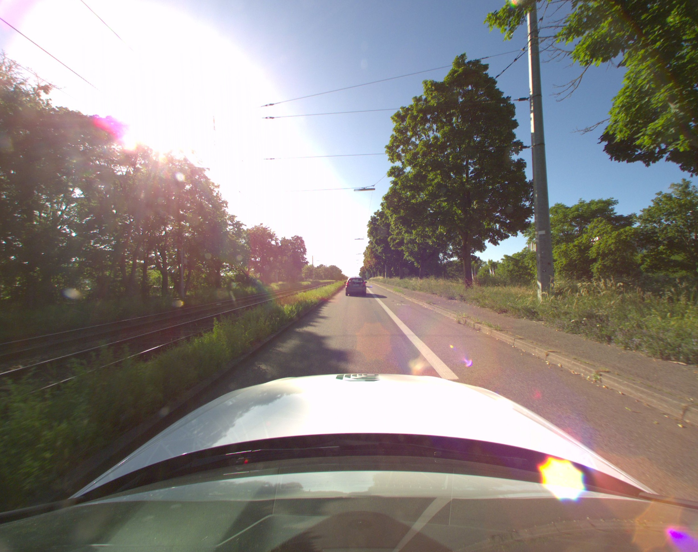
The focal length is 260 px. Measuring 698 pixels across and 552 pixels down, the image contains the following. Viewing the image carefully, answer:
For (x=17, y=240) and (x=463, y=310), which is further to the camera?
(x=17, y=240)

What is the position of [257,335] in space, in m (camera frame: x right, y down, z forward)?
(-2.12, 1.34, 5.78)

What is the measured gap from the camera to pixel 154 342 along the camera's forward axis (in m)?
6.72

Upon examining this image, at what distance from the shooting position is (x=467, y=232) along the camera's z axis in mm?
14893

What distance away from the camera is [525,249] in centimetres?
7440

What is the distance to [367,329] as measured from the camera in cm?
752

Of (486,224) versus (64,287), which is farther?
(64,287)

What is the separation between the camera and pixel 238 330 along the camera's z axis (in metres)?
5.00

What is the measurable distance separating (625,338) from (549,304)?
8.36 ft

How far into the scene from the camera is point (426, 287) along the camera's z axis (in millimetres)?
19547

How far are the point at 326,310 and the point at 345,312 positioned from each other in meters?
1.19

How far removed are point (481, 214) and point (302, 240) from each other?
215 feet

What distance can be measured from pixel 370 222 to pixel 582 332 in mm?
35017

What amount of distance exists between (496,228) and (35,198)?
82.7 feet

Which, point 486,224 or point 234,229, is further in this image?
point 234,229

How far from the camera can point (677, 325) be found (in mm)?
4795

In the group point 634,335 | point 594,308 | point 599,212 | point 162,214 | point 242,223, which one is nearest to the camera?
point 634,335

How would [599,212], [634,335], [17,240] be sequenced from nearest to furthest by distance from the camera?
[634,335]
[17,240]
[599,212]

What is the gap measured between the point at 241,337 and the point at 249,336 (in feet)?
0.79

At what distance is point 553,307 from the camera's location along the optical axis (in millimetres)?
7030

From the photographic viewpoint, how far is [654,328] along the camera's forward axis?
16.1 feet

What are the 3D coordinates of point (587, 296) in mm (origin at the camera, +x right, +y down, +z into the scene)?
(6421, 594, 7177)

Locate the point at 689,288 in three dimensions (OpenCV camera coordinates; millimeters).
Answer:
(11224, 471, 8742)
